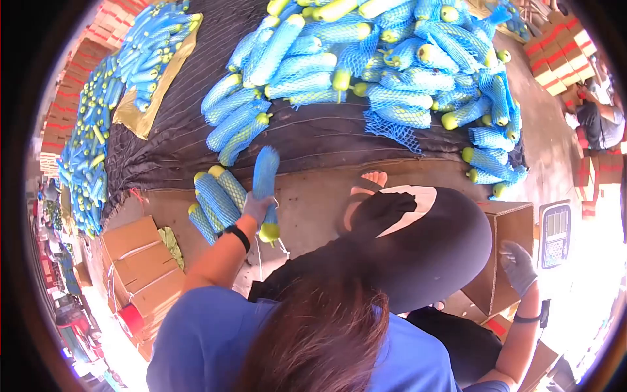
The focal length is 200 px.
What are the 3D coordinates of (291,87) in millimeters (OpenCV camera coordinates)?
(-135, -384, 600)

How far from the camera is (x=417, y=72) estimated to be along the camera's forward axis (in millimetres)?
482

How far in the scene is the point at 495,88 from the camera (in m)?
0.49

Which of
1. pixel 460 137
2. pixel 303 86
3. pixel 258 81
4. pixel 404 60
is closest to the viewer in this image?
pixel 404 60

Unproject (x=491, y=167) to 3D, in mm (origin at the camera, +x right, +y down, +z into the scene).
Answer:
(620, -126, 583)

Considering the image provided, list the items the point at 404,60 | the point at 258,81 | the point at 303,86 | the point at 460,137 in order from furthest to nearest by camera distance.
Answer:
the point at 460,137
the point at 303,86
the point at 258,81
the point at 404,60

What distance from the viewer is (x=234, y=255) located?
1.350 feet

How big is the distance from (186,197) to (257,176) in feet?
1.45

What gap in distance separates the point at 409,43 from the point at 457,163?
47.9 centimetres

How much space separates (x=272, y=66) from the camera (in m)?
0.52

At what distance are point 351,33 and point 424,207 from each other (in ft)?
2.01

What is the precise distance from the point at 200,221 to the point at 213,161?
0.24m

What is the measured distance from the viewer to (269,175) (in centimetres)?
57.5

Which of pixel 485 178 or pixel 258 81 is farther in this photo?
pixel 485 178

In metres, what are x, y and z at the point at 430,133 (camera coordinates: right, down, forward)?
(0.380, -0.256, 0.672)

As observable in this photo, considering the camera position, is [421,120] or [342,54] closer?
[342,54]

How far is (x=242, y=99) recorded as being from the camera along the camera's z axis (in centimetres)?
60.8

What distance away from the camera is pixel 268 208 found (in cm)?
54.2

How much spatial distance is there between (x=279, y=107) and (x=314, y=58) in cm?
23.7

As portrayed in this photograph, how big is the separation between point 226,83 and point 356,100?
19.86 inches

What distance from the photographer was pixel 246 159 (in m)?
0.70

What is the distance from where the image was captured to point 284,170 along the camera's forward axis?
690mm

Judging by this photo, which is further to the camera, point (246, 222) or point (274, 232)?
point (274, 232)
